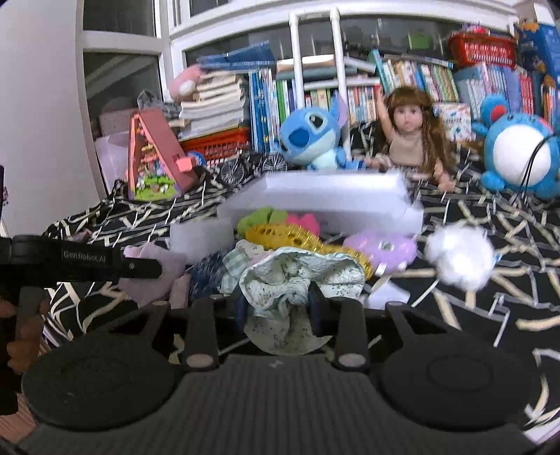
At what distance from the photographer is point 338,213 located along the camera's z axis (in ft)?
1.08

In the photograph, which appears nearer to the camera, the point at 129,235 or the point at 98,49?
the point at 129,235

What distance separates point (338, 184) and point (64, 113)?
0.69 m

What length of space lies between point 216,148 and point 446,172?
0.58m

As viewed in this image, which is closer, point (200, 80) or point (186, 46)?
point (200, 80)

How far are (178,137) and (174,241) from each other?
0.51 metres

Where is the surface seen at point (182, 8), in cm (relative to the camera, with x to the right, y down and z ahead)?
(-38.9, -88.4, 75.2)

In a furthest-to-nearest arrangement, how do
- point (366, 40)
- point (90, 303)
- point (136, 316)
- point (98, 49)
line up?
point (366, 40) → point (98, 49) → point (90, 303) → point (136, 316)

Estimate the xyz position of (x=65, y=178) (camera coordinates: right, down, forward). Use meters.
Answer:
(-0.533, -0.111, 0.492)

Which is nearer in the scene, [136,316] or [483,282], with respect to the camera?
[136,316]

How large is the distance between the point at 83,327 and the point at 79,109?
1.960 ft

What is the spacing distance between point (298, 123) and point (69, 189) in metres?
0.59

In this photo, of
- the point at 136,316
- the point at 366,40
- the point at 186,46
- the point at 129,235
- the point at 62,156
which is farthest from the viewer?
the point at 186,46

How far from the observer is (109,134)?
0.64m

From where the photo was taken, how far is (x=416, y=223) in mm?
301

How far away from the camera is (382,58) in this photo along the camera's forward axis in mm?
551

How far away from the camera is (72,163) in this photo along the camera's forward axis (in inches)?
19.99

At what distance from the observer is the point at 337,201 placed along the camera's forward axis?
44.0cm

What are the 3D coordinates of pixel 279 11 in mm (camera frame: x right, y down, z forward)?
(12, -712, 668)

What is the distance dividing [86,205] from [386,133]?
77.4 cm

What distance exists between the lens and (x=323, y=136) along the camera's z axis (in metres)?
0.52

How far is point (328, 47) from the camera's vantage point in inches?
30.14

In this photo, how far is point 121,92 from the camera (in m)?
0.67
